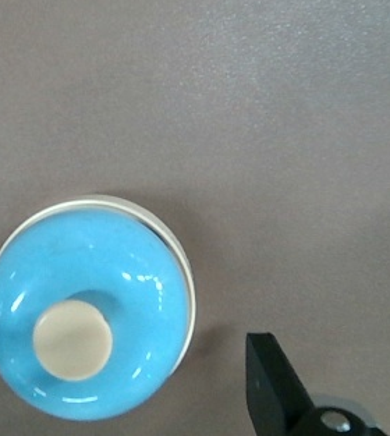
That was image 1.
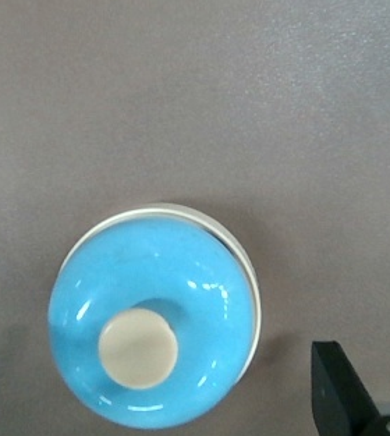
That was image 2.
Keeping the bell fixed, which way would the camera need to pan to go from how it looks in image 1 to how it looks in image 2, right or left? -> left
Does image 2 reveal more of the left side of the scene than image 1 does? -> yes
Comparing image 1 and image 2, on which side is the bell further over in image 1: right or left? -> left
